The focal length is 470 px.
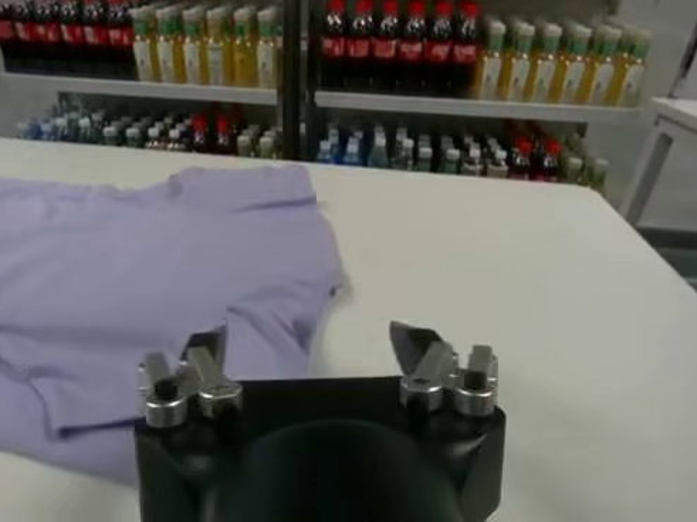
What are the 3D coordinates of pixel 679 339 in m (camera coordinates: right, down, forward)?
(0.237, 0.057, 0.349)

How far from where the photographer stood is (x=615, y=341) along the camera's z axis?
1.123 ft

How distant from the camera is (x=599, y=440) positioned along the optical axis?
0.266 meters

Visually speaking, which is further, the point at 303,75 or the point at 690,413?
the point at 303,75

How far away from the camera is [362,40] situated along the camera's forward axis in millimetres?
1281

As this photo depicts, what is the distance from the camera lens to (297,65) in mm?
1224

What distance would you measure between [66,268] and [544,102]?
1.302 metres

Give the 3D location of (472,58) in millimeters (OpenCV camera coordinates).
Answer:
(331, -545, 1292)

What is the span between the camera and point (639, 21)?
4.409 feet

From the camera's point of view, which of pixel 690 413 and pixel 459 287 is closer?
pixel 690 413

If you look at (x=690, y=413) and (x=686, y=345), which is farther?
(x=686, y=345)

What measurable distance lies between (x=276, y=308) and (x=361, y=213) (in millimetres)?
188

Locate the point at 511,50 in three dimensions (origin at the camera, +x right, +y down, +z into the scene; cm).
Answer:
(43.0, -55.8, 127.3)

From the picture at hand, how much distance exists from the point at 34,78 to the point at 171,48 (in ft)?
1.445

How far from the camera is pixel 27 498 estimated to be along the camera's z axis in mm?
209

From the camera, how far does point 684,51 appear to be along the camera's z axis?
1163 mm

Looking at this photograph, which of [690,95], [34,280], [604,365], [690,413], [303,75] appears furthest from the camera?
[690,95]

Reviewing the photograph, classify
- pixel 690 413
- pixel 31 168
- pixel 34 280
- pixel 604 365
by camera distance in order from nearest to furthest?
pixel 690 413 → pixel 604 365 → pixel 34 280 → pixel 31 168

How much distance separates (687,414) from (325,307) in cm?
23.4

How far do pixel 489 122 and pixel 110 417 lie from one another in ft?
5.031

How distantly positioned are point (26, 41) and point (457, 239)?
1477 mm

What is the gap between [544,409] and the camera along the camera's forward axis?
282 millimetres

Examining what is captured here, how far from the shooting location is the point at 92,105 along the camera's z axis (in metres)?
1.602
